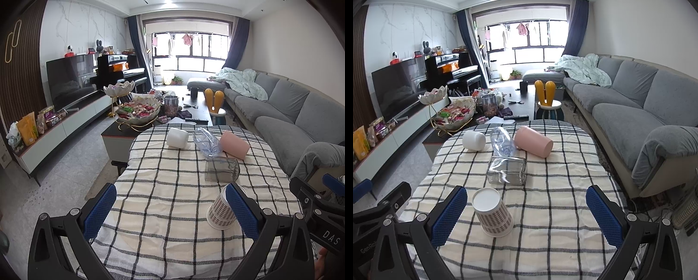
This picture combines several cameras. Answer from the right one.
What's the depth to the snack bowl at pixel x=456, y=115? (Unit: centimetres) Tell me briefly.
About 78.8 centimetres from the camera.
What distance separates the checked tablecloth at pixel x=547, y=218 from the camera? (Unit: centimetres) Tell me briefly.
Maybe 27.5 centimetres.
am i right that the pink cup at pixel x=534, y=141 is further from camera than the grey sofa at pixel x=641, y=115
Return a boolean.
false
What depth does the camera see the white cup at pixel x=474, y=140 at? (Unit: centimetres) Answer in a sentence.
It's roughly 46.4 centimetres from the lens.
